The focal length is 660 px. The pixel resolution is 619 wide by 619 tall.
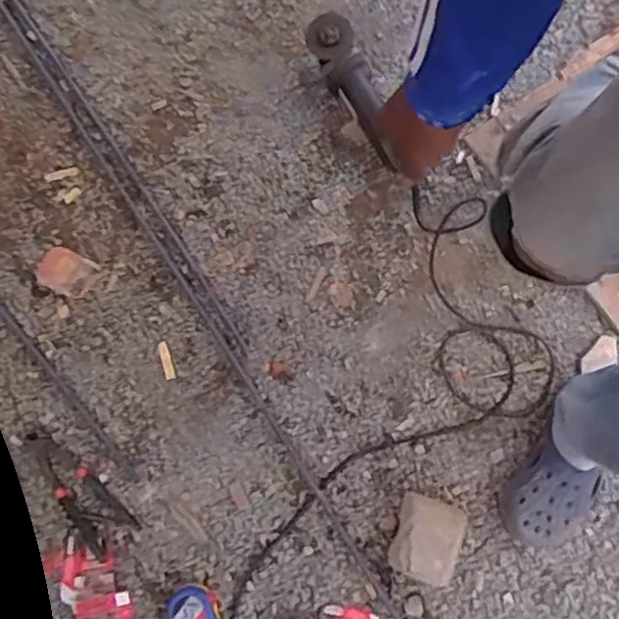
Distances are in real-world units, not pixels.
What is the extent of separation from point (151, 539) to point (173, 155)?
1.982 ft

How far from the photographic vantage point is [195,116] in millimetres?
1101

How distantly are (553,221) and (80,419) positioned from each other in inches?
29.26

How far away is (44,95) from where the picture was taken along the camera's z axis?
1089 millimetres

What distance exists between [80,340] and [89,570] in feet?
1.112

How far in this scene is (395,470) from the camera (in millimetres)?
993

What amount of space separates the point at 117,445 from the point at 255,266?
34.6 centimetres

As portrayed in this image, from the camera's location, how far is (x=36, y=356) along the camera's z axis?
1010mm

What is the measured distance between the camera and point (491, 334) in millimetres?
1037

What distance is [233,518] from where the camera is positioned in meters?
0.979

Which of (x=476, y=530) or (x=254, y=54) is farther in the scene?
(x=254, y=54)

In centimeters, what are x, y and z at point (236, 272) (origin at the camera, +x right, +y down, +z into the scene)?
(-11.7, -5.9, 105.0)

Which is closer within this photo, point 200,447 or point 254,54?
point 200,447

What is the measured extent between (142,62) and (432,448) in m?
0.796

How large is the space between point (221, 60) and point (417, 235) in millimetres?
452

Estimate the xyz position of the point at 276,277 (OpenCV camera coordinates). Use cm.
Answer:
(-5.2, -5.1, 104.8)

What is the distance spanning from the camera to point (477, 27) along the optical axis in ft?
1.383

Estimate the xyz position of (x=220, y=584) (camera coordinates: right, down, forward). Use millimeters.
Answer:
(-129, 399, 955)

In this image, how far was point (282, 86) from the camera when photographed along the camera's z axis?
111.5 cm

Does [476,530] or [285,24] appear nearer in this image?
[476,530]

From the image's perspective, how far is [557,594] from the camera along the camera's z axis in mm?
958
